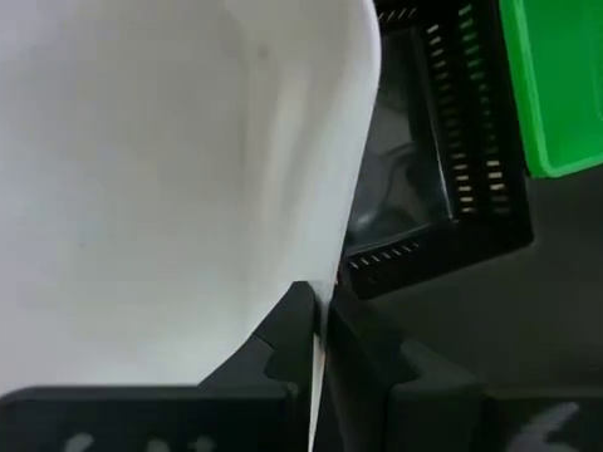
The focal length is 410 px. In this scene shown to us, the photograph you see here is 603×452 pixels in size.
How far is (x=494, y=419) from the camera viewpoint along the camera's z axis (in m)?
0.036

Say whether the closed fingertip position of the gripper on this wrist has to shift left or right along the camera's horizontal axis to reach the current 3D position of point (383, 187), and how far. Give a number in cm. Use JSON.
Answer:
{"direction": "right", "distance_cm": 4.7}

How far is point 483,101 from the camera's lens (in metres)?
0.225

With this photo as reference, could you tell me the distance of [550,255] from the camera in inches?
13.36

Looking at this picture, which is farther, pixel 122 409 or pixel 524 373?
pixel 524 373

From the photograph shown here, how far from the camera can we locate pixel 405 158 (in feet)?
0.861

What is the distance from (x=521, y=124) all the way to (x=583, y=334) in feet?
0.812

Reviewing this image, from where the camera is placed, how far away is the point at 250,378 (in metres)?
0.059

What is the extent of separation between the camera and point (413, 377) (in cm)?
6.0

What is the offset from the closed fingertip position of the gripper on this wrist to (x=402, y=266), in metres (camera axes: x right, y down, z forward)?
(0.050, 0.002, 0.116)

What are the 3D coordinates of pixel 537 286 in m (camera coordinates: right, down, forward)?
(0.192, 0.050, 0.340)

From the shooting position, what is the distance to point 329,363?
0.302 feet

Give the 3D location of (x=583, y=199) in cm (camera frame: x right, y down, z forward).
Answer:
(22.8, -2.2, 33.9)

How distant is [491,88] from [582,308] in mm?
240

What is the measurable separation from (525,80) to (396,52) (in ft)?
0.268

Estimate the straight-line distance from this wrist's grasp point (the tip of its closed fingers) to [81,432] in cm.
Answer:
7.9

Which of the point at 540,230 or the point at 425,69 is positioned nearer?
the point at 425,69

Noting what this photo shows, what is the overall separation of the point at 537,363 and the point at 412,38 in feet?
0.929

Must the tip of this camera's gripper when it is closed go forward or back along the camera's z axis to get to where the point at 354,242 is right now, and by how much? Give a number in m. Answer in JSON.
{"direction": "forward", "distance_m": 0.149}

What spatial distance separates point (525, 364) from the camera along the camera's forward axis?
348 mm

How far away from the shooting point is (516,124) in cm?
20.8

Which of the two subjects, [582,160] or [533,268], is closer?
[582,160]

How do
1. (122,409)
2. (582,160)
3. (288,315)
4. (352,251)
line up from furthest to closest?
(352,251), (582,160), (288,315), (122,409)

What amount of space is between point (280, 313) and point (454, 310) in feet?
0.908

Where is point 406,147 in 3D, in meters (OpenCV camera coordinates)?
(0.066, -0.050, 0.262)

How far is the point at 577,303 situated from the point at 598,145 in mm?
181

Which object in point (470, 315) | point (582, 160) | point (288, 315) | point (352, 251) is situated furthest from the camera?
point (470, 315)
